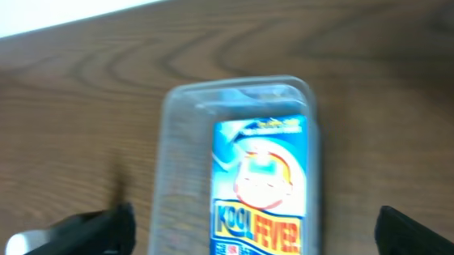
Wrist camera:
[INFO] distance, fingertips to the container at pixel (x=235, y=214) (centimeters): 17.5
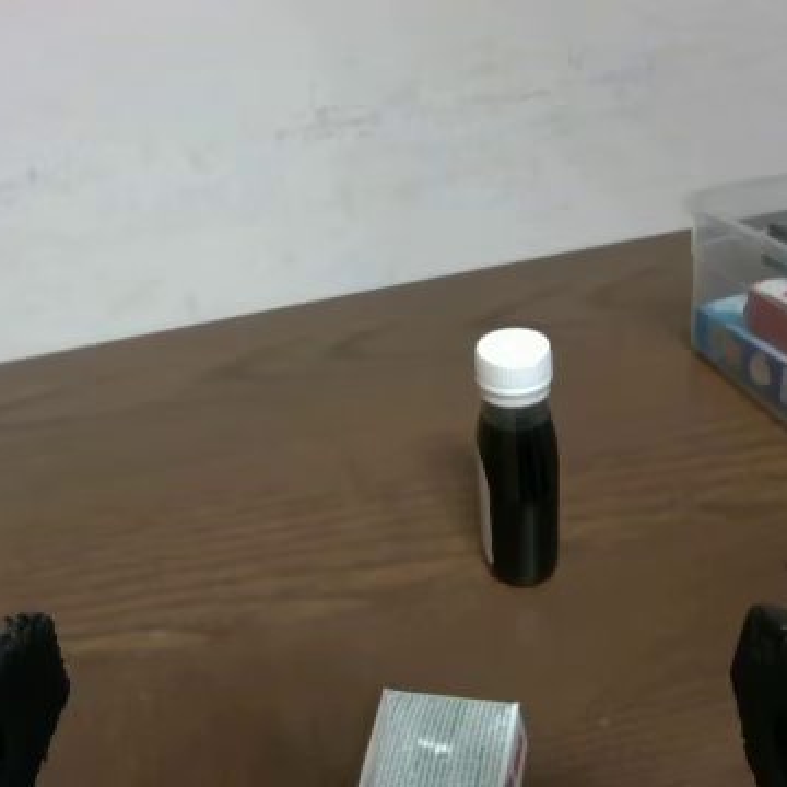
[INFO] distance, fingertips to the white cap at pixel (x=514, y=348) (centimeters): 19.7
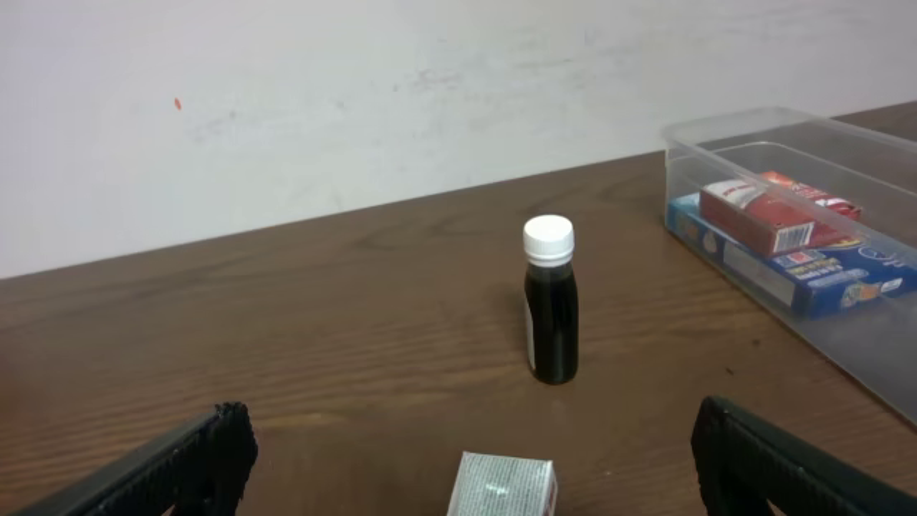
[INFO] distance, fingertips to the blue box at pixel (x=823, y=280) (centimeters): 30.6
